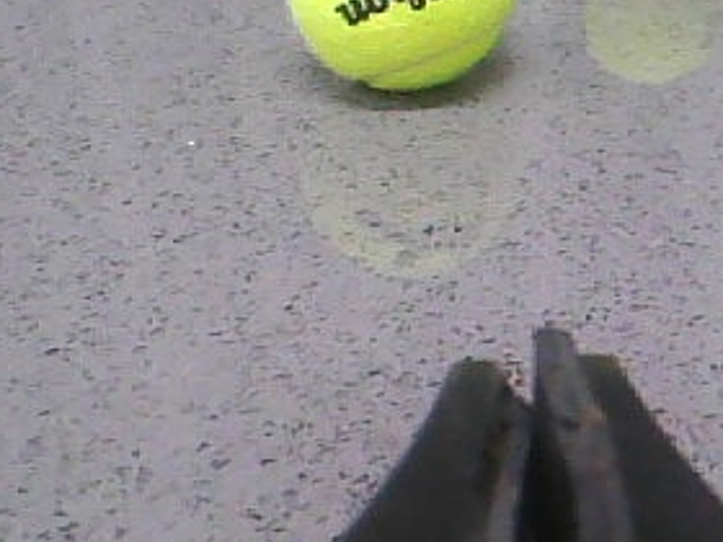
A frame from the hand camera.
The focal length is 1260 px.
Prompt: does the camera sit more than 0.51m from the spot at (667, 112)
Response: no

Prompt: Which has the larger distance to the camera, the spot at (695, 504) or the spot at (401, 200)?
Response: the spot at (401, 200)

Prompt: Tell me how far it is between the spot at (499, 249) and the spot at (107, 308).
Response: roughly 0.09m

